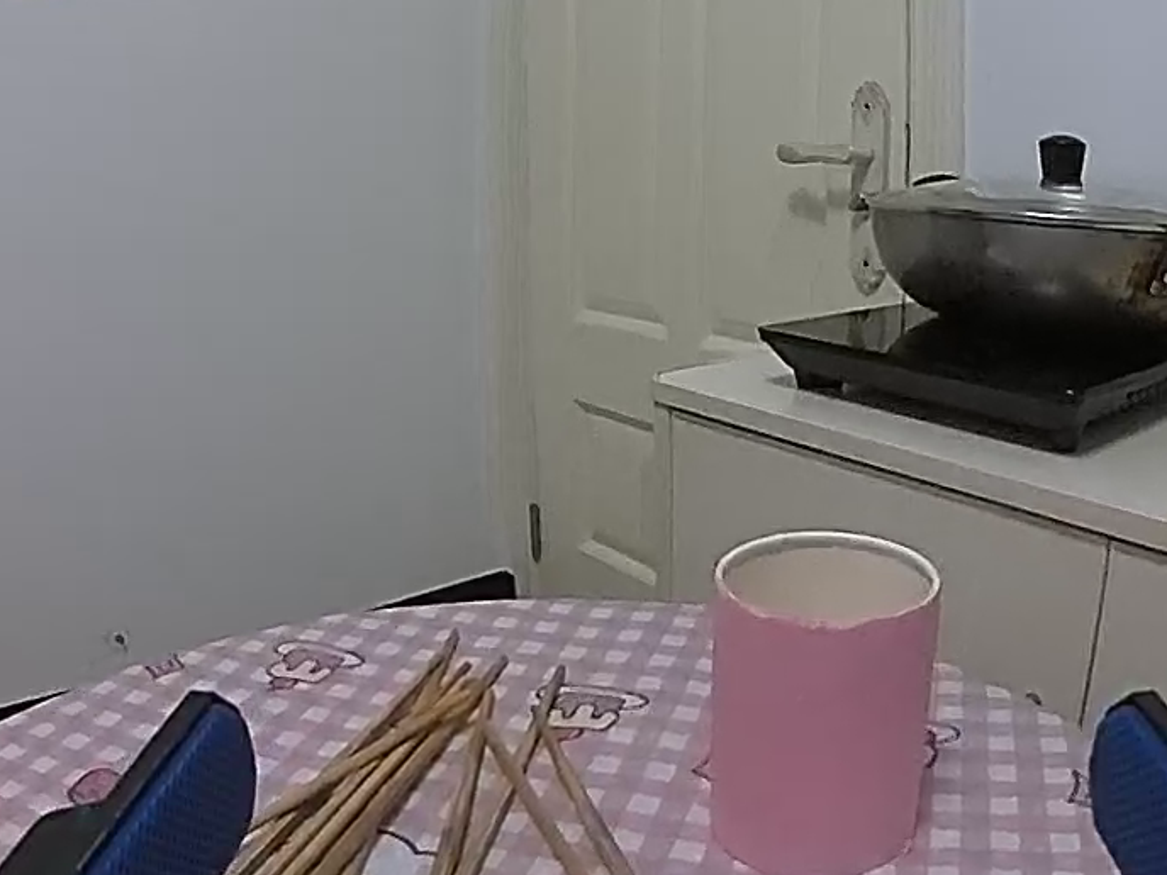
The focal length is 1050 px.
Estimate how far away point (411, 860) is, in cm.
36.5
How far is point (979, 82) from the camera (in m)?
1.101
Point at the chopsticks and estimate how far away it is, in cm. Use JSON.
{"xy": [472, 865], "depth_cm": 35.8}
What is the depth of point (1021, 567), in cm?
59.5
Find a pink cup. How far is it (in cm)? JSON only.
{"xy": [823, 721], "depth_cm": 33.6}
